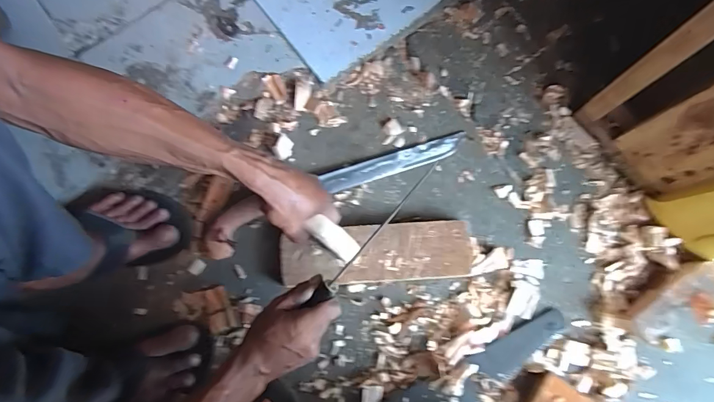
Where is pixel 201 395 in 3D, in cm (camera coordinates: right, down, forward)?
(-16.6, 20.8, 42.8)

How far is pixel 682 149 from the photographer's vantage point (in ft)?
1.68

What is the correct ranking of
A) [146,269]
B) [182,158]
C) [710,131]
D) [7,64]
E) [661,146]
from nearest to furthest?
[7,64]
[182,158]
[710,131]
[661,146]
[146,269]

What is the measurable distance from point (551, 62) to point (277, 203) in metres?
0.52

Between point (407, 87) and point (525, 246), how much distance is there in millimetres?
313

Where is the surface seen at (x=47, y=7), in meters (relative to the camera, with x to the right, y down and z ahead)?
(-0.523, -0.327, 0.676)

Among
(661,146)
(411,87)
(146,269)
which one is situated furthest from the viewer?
(411,87)

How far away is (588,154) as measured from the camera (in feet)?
2.06

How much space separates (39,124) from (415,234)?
0.45 meters

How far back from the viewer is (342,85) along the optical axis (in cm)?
66.5

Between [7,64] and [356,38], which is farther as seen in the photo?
[356,38]

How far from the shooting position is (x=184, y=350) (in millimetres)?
552

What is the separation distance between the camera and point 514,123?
647 mm

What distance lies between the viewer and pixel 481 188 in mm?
623

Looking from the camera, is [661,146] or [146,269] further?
[146,269]

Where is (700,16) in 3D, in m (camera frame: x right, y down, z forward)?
(0.348, -0.187, 0.405)

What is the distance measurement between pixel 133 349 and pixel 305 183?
328 millimetres

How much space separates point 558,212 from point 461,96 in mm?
239

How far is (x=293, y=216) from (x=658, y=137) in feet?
1.60

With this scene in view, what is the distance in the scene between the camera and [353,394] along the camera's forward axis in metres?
0.56

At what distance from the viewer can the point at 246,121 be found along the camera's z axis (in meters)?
0.65

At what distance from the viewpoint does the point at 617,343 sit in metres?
0.56
